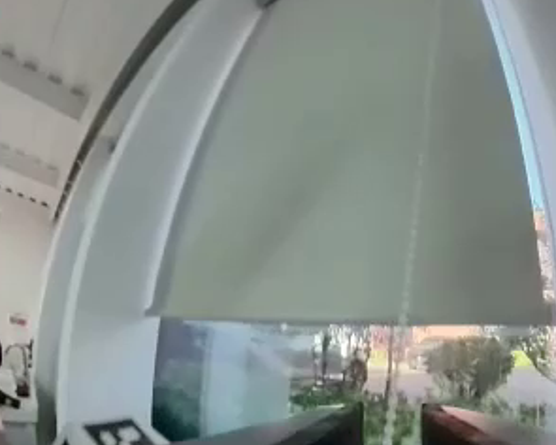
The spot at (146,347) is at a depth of 65 cm.
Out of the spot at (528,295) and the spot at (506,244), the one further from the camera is the spot at (506,244).
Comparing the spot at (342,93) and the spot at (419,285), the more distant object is the spot at (342,93).
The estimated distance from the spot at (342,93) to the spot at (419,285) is 35 cm.
